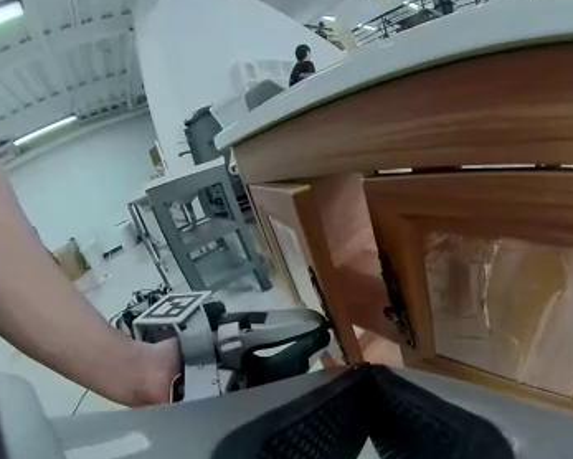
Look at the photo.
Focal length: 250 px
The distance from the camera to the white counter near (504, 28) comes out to 7.9 centimeters.
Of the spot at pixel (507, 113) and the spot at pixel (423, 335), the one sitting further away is the spot at pixel (423, 335).
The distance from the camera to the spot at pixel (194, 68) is 298.4 centimeters.
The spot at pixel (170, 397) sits 18.9 centimeters from the camera.
